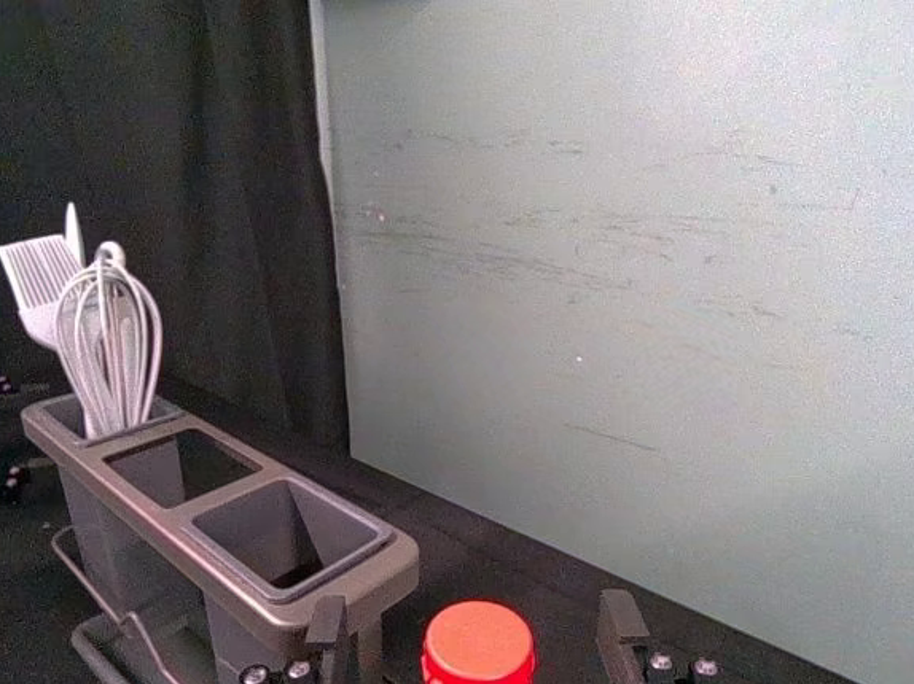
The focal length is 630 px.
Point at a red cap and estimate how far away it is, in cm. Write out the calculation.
Pixel: (480, 645)
Endpoints: (422, 671), (532, 671)
Size in the image = 532 - 422 = 110 px
Physical size ~ 2.9 cm
Depth = focal length * physical size / size in the image = 630 * 2.9 / 110 = 16.6 cm
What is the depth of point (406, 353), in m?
0.945
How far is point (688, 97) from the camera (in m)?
0.601
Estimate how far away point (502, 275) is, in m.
0.797
